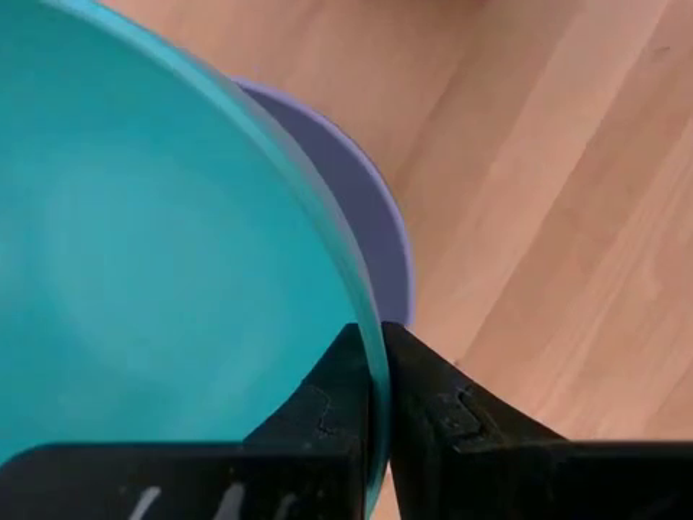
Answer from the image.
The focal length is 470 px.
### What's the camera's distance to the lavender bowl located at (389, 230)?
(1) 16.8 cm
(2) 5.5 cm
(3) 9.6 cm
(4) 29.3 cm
1

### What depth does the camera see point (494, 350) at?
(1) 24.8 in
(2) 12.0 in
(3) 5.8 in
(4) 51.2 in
2

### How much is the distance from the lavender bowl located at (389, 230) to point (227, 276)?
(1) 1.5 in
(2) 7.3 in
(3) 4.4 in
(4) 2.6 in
4

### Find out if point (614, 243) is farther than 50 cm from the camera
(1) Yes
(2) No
2

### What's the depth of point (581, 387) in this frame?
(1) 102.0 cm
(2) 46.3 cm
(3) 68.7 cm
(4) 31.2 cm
4

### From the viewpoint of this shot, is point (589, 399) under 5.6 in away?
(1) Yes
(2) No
2

